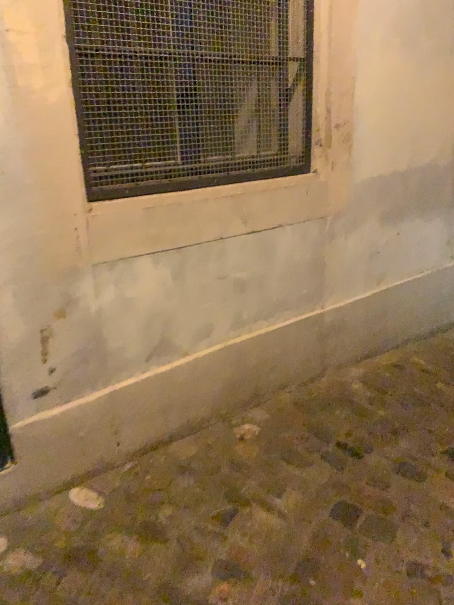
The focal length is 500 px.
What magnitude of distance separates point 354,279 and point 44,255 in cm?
153

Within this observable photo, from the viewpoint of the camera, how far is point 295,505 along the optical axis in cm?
166

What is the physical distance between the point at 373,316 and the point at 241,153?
1182 mm

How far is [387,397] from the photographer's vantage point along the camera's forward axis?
2.33 meters

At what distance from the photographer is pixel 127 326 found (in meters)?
1.71

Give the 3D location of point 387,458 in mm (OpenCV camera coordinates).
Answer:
(607, 610, 1894)

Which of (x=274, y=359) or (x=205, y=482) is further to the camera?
(x=274, y=359)

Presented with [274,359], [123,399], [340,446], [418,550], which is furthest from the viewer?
[274,359]

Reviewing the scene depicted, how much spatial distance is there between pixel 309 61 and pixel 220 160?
568 millimetres

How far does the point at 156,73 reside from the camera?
165 centimetres

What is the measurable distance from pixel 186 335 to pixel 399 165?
140cm

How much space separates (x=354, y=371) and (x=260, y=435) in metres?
0.78

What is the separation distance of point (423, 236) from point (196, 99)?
5.13 ft

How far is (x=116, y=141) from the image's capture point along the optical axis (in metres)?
1.63

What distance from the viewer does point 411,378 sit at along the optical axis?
250 centimetres

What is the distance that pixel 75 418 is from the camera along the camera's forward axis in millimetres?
1655

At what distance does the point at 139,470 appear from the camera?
1.79 meters

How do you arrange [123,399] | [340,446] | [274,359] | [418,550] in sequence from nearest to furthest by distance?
[418,550], [123,399], [340,446], [274,359]

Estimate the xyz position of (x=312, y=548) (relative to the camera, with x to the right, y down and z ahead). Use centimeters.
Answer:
(26, 75, 150)

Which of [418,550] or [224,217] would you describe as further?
[224,217]

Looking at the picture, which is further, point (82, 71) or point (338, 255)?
point (338, 255)

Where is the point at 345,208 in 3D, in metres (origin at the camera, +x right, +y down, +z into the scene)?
(0.54, -0.40, 2.30)

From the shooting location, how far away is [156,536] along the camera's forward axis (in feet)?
5.05
